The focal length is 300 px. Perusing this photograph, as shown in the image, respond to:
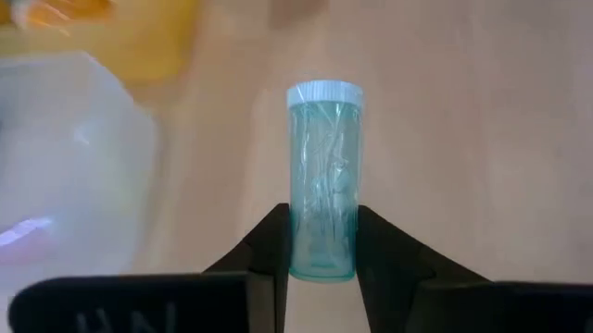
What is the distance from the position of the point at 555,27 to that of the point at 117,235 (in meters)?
0.30

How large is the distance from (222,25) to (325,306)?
222mm

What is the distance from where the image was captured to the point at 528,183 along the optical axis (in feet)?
0.51

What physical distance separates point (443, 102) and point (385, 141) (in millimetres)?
42

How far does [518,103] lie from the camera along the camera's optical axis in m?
0.17

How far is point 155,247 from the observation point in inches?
7.37

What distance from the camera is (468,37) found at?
191 millimetres

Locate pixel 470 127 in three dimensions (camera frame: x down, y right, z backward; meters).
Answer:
(-0.024, 0.098, -0.171)

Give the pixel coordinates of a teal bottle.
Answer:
[323,176]

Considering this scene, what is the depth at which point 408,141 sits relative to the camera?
17.6cm

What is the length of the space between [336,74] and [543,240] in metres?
0.15

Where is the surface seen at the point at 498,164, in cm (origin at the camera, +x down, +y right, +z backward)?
(-0.3, 10.8, -16.0)

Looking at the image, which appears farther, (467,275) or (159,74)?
(159,74)

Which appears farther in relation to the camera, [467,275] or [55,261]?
[55,261]

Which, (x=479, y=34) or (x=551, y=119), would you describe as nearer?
(x=551, y=119)

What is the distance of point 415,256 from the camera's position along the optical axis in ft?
0.22

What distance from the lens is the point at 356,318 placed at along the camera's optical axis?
150 millimetres

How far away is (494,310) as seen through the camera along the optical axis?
4.0 cm
